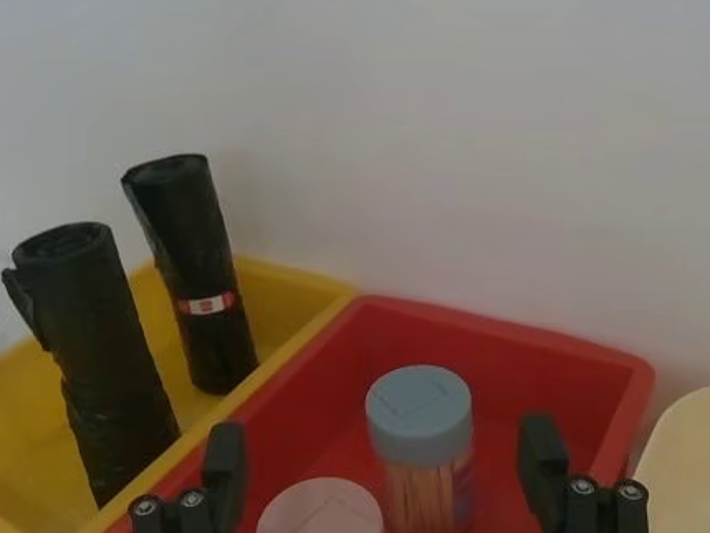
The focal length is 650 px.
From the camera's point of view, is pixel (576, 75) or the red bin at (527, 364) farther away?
the red bin at (527, 364)
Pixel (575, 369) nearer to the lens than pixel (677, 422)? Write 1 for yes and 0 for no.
0
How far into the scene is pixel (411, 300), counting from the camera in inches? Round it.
16 in
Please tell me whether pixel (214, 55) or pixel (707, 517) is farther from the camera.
pixel (214, 55)
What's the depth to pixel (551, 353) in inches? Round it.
13 in
